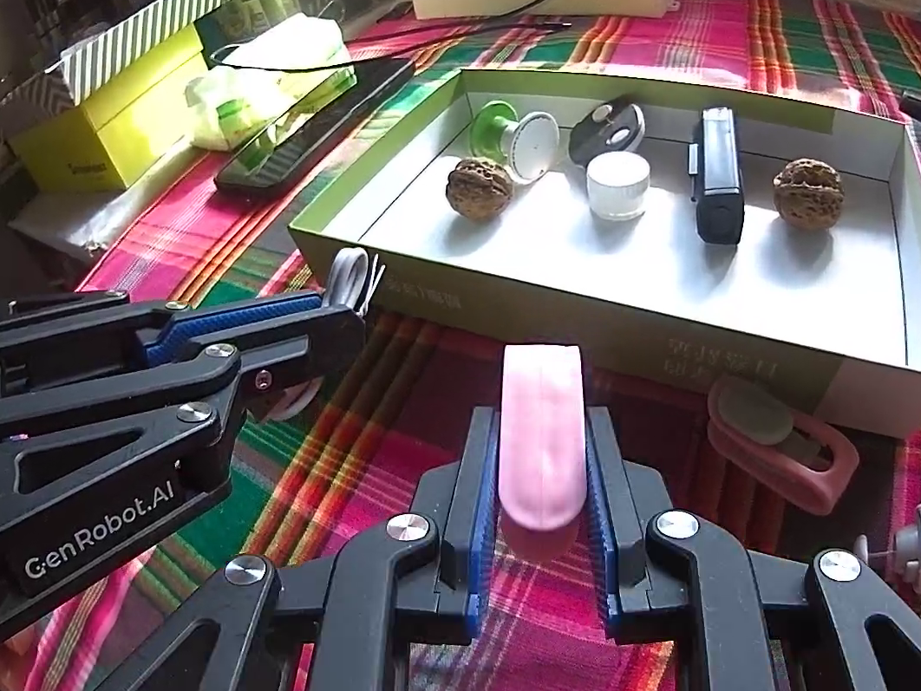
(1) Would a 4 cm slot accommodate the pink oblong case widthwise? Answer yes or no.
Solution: yes
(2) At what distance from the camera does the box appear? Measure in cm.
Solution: 15.4 cm
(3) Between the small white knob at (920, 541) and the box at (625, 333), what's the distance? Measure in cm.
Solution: 10.5 cm
